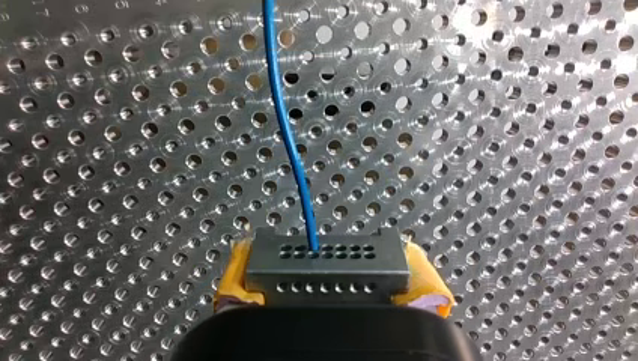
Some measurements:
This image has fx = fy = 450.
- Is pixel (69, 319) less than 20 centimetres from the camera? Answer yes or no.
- no
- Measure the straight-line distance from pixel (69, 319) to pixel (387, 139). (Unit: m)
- Close to 0.228 metres.
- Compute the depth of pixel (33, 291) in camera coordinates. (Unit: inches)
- Estimated at 11.1 inches.
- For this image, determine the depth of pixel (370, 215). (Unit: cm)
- It's about 27.3 centimetres away.
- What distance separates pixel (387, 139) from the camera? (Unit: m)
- About 0.256 metres.
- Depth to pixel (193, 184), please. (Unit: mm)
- That's 261 millimetres.
